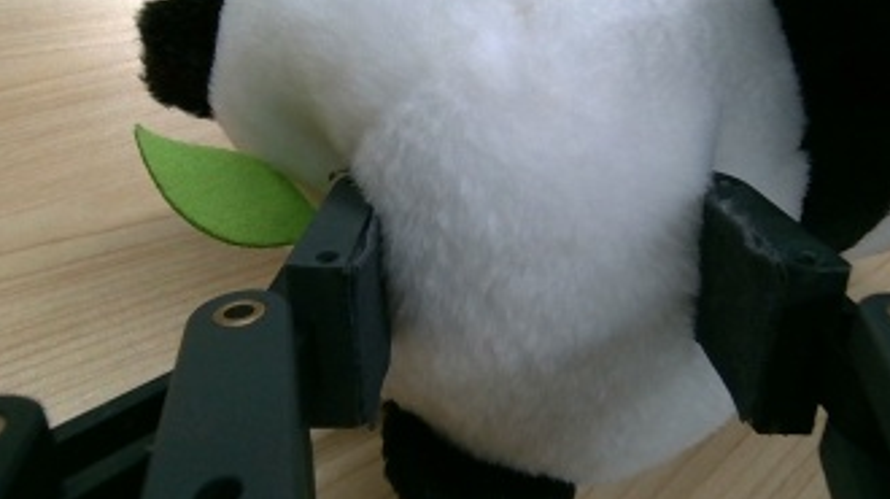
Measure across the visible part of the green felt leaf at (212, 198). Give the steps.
Real size: about 1.8 cm
Edge pixels: (200, 230), (231, 152)
Size in the image = sqrt((231 - 200)^2 + (230 - 152)^2) = 84 px
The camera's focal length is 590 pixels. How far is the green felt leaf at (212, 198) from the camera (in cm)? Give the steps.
Distance = focal length * real size / size in the image = 590 * 1.8 / 84 = 12.6 cm
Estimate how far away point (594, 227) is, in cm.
9.5
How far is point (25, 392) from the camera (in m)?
0.128
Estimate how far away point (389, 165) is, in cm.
8.6
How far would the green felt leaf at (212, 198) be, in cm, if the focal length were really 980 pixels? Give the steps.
Distance = focal length * real size / size in the image = 980 * 1.8 / 84 = 21.0 cm
